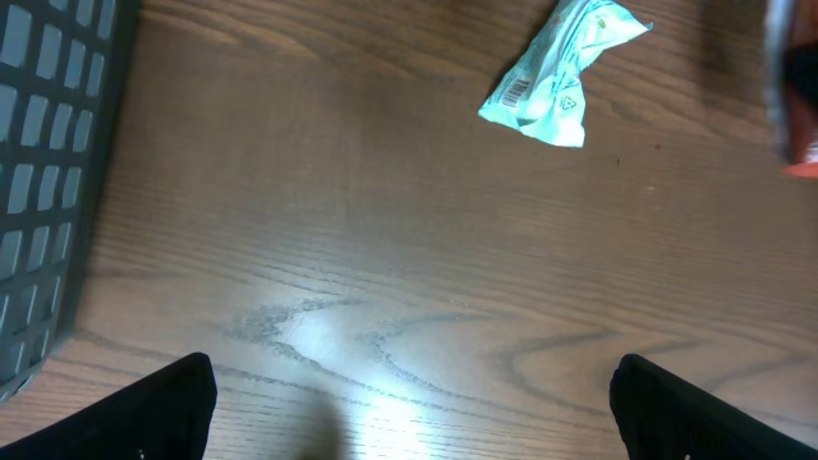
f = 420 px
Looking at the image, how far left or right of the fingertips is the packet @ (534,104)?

3.4 inches right.

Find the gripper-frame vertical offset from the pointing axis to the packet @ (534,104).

0.9 inches up.

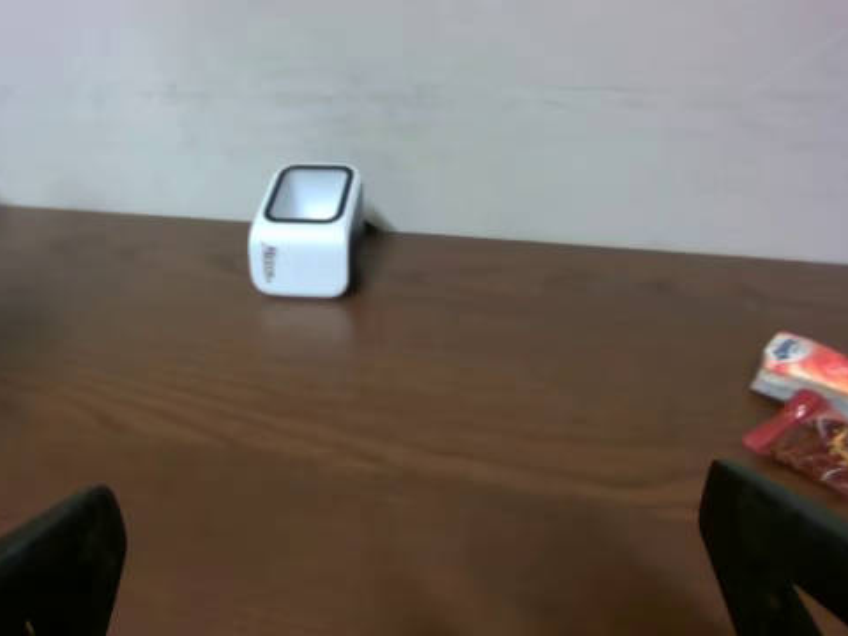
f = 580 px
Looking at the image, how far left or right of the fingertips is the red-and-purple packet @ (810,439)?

9.0 inches right.

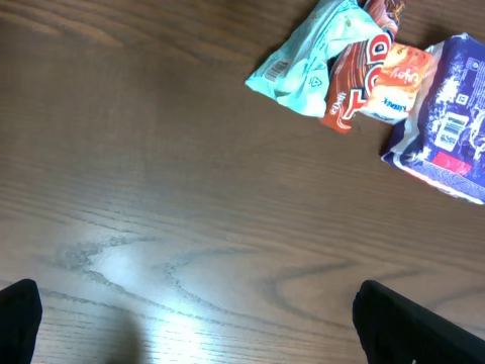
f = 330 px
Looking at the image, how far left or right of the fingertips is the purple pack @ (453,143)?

9.5 inches right.

